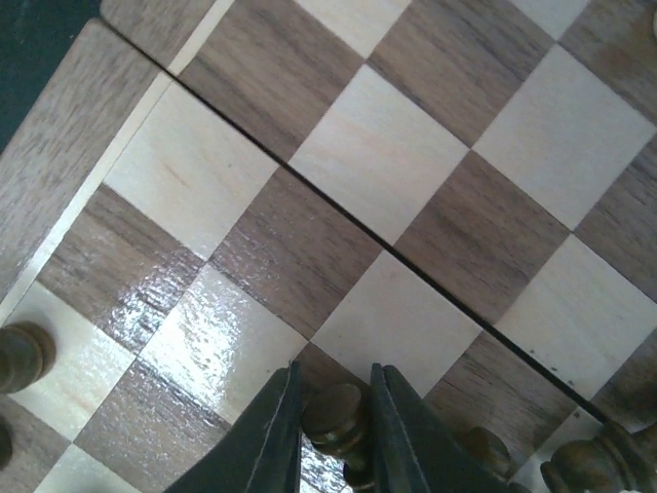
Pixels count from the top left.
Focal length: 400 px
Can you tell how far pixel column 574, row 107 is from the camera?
About 3.5 inches from the camera.

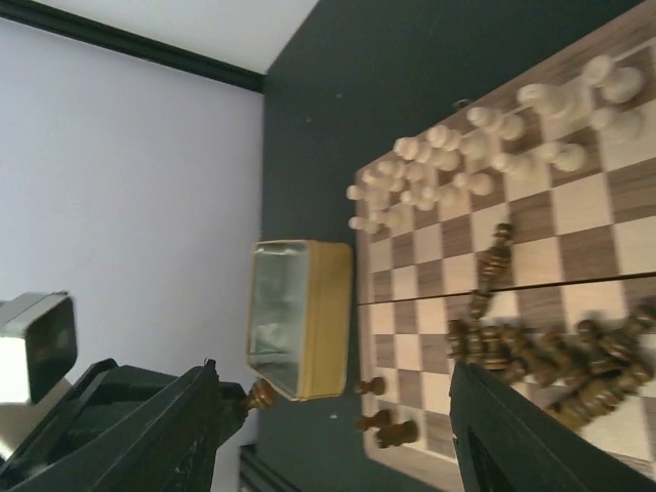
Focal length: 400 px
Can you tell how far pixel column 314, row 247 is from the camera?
About 17.6 inches from the camera.

